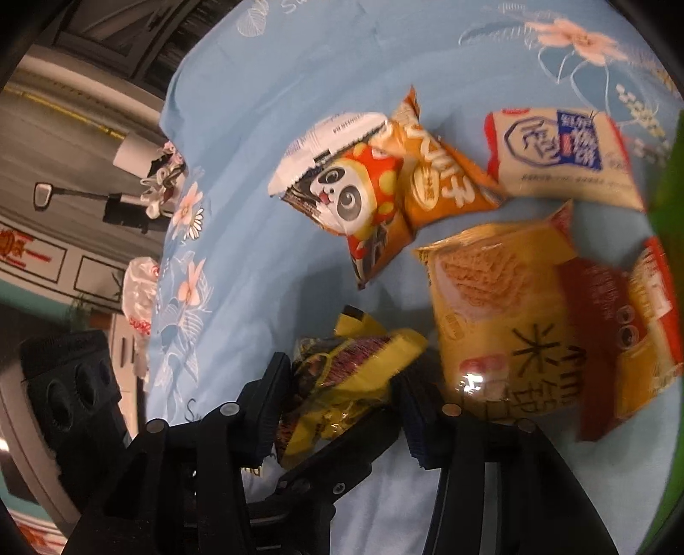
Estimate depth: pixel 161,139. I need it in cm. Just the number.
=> 84.4
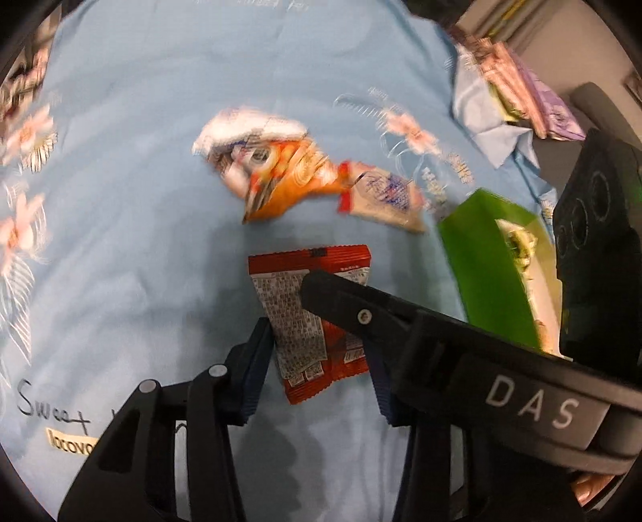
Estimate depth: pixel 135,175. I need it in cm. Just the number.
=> 15.7
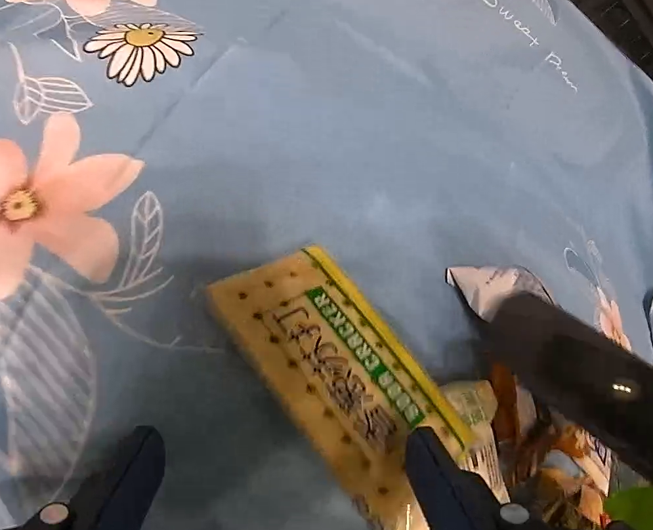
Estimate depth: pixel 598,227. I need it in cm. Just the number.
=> 48.3
